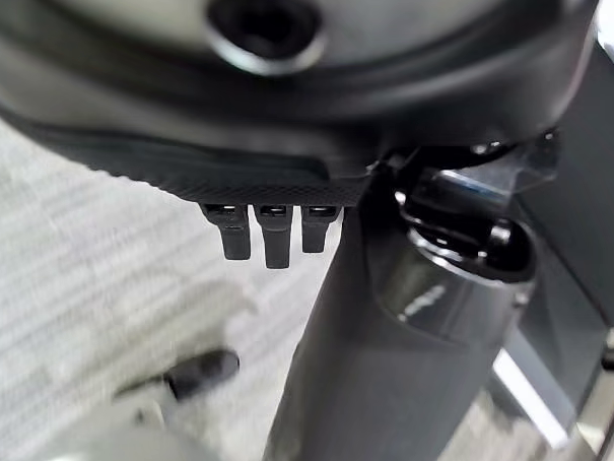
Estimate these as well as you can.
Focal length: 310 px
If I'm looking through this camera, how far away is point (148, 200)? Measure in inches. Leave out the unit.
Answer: 22.8
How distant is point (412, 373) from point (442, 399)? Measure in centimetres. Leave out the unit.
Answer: 1.3
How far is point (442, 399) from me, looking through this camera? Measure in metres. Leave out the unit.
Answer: 0.083
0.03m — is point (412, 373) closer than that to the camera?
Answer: No
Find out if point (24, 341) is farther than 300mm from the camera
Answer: Yes
